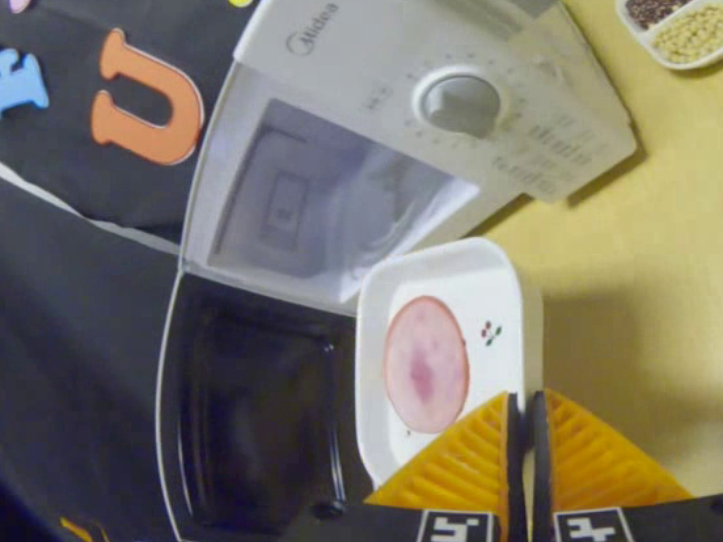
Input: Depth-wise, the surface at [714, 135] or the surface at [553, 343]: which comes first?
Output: surface at [714, 135]
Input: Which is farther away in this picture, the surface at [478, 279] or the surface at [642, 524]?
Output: surface at [478, 279]
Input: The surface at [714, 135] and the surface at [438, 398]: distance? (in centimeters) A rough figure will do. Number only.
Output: 24
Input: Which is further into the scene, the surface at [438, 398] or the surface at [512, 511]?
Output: surface at [438, 398]
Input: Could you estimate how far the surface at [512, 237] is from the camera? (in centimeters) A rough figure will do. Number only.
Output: 33
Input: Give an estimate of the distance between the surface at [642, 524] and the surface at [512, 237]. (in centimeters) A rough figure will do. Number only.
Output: 30
